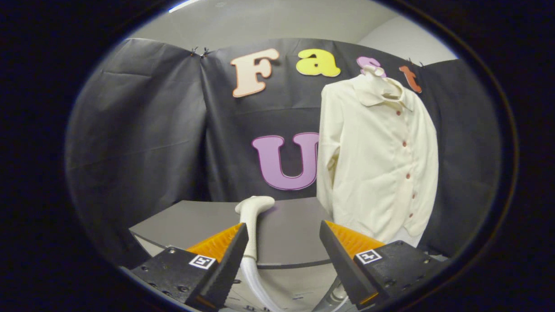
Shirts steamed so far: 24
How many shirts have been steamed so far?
24 shirts
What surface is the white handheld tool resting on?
A grey table
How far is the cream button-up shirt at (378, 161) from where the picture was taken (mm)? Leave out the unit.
294
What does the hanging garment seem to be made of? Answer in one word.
Fabric
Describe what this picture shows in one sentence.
A gripper with orange-lined jaws faces a cream button-up shirt hanging beside a white hose-like tool on a grey table, with colourful letters on a black backdrop behind.
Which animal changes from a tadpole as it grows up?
A frog starts life as a tadpole.
